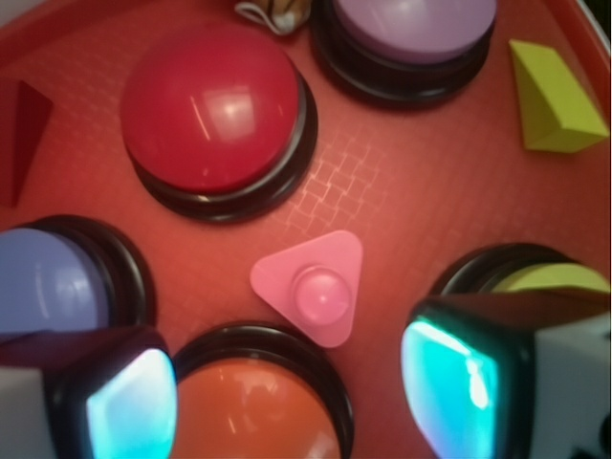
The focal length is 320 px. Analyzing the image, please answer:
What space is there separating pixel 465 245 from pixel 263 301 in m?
0.093

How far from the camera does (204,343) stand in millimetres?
125

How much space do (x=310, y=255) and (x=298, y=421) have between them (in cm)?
6.0

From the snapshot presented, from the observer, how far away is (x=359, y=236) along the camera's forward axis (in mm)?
139

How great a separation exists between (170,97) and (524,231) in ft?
0.524

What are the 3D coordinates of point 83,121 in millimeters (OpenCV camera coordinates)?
(-104, -57, 152)

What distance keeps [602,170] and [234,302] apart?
0.631ft

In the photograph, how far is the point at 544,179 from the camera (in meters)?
0.141

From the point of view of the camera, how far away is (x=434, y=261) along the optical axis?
13.7 centimetres

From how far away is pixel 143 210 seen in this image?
0.477 ft

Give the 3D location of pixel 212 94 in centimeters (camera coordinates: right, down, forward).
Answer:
(-2.8, -5.0, 11.1)

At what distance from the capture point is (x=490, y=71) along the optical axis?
14.8cm

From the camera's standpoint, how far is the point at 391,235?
0.139 m

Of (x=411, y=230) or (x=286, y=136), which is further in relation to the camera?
(x=411, y=230)

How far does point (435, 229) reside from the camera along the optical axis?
0.139 meters

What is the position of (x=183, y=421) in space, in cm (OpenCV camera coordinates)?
(-3.8, 6.5, 10.7)

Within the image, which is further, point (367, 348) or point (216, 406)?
point (367, 348)

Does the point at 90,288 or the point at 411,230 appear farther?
the point at 411,230

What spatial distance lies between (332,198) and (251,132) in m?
0.049

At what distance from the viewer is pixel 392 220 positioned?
140 millimetres

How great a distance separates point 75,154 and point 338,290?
0.147m
